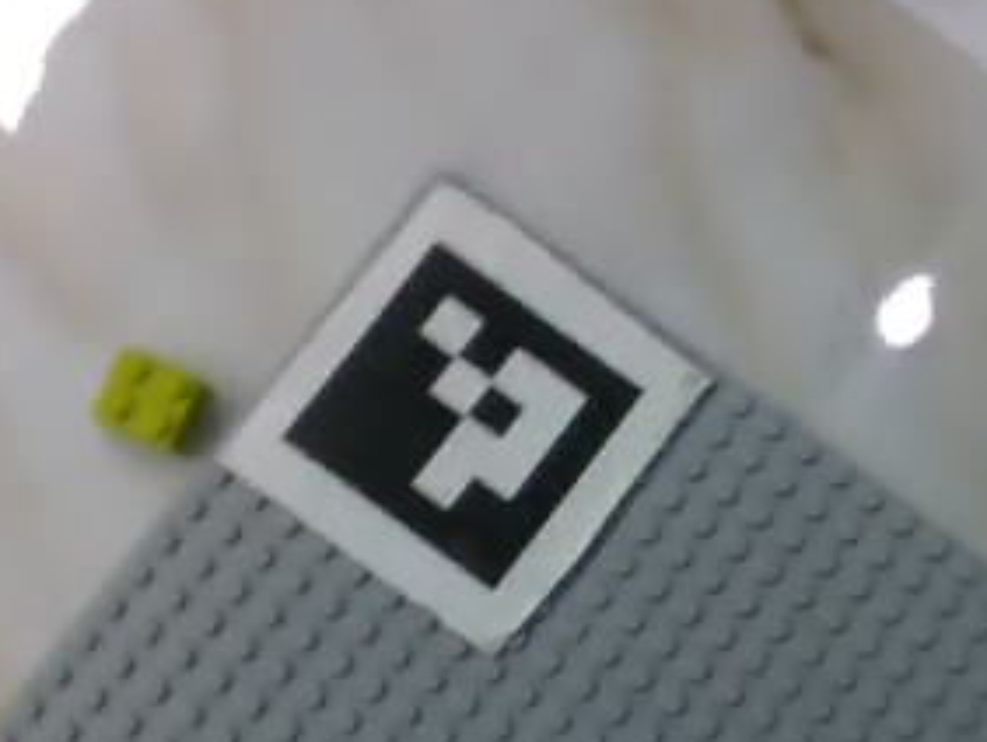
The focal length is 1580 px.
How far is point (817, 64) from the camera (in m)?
0.322
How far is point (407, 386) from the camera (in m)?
0.305
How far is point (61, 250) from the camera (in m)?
0.306
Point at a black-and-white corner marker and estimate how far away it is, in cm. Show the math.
Location: (474, 404)
Endpoints: (361, 560), (573, 273)
Span in the image = √((573 - 361)² + (560 - 273)²) = 357 px
Real span ≈ 7.0 cm
Distance = focal length × real span / span in the image = 1580 × 7.0 / 357 = 31.0 cm
